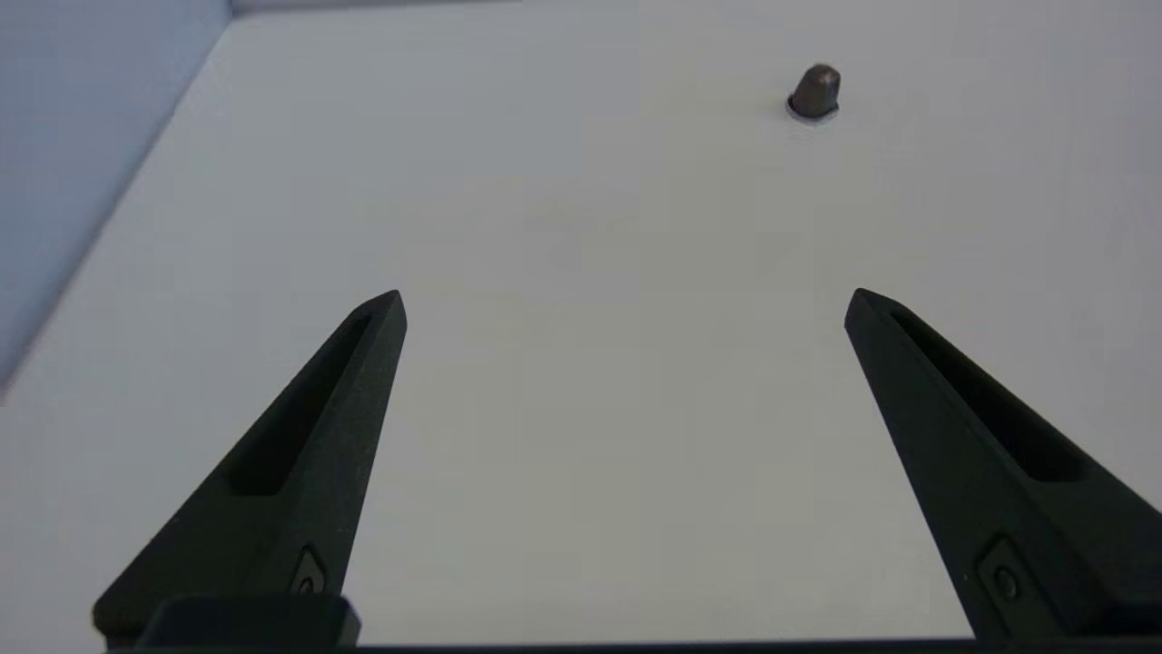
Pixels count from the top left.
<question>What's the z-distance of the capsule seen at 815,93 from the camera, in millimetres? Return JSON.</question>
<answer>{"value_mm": 396}</answer>
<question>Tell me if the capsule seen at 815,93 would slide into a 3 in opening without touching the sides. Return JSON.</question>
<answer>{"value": true}</answer>
